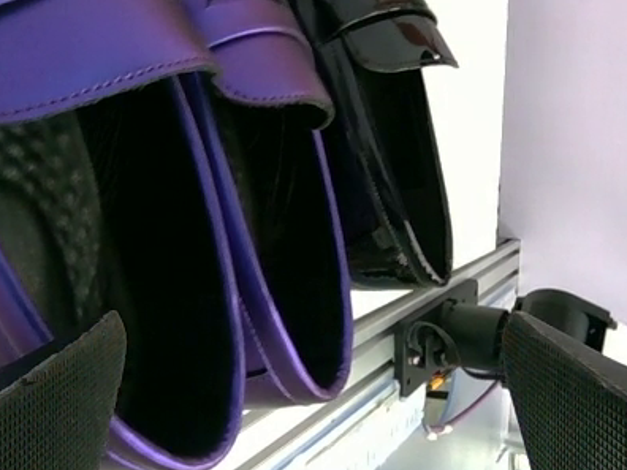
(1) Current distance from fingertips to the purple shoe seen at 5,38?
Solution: 9.7 centimetres
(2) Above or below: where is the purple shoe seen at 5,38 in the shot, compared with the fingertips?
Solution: above
